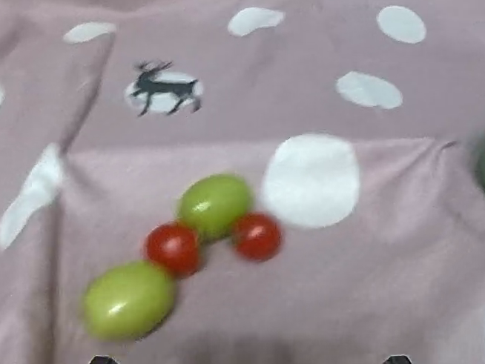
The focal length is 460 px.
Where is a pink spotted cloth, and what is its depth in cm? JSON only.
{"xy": [99, 46], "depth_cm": 45.0}
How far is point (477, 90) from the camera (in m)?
0.47
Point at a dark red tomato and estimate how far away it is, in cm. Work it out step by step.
Location: (173, 247)
Opposite edges: (151, 232), (199, 263)
Span in the image = √((199 - 151)² + (263 - 232)²) = 57 px
Real span ≈ 3.1 cm
Distance from the camera = focal length · real span / span in the image = 460 · 3.1 / 57 = 25.0 cm
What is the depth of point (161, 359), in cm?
21.5
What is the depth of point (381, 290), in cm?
25.6
